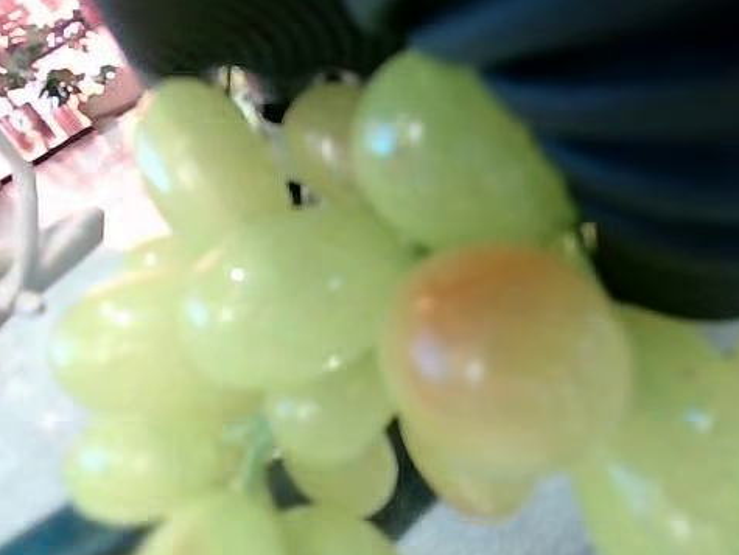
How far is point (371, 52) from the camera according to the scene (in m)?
0.08

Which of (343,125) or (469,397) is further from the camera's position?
(343,125)

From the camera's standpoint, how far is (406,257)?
0.07 m

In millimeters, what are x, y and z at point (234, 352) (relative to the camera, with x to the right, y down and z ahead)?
(-18, 10, 61)

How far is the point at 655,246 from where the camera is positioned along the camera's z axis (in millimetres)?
65

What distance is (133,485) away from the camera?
0.07m

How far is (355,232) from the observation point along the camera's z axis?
0.07 metres

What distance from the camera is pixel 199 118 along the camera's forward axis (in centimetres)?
7.6

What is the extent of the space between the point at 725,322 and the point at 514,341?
36 millimetres

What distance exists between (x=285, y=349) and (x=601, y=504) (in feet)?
0.16

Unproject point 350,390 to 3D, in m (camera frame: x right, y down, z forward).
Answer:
(-0.003, 0.017, 0.071)

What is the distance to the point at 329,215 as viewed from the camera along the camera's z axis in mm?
69

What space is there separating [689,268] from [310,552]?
70 mm

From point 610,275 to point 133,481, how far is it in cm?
7.6

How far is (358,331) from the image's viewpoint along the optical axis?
2.61 inches

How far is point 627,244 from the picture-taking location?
67 millimetres

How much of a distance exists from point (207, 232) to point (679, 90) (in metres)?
0.06

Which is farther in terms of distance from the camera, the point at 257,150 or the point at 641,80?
the point at 257,150

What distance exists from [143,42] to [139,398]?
0.05 meters

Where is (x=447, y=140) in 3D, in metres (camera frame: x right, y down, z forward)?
(0.009, -0.016, 0.061)

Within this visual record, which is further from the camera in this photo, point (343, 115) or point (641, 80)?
point (343, 115)
